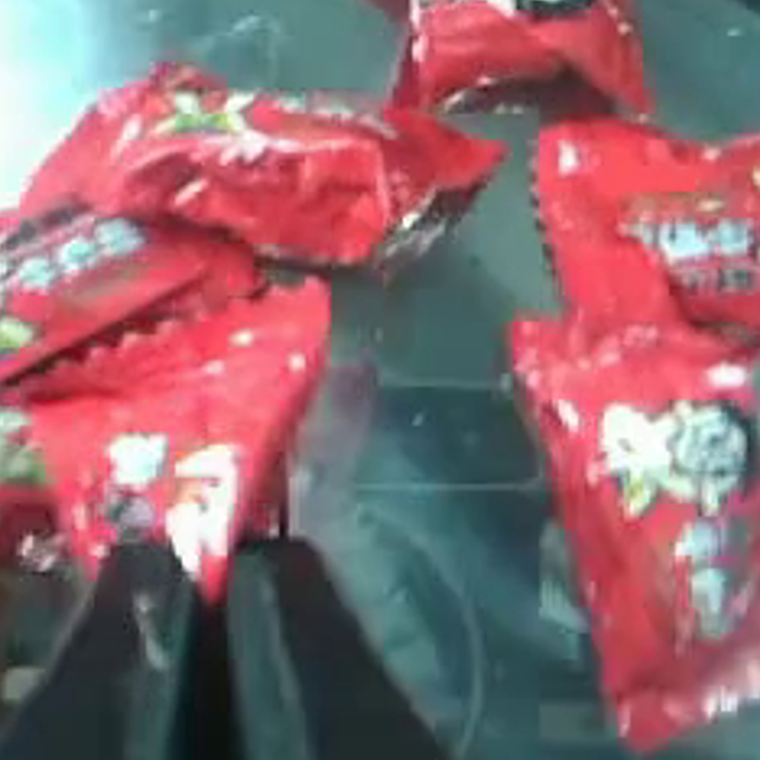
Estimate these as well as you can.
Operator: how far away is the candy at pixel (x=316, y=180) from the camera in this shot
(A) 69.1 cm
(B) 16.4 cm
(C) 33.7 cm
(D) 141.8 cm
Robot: B
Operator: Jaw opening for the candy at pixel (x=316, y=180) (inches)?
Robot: 0.7 in
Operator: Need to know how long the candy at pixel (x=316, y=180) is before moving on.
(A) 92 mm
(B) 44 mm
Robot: B
